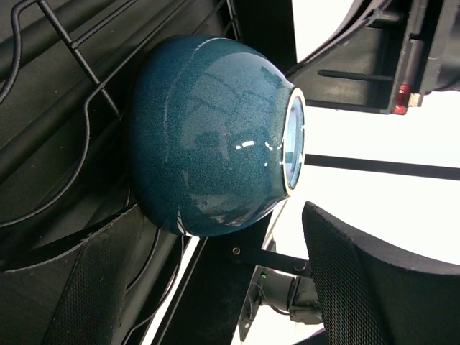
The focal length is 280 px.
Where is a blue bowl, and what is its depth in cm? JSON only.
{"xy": [216, 118], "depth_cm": 13.0}
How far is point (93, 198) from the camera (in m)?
0.159
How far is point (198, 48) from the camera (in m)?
0.141
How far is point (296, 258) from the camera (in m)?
0.200
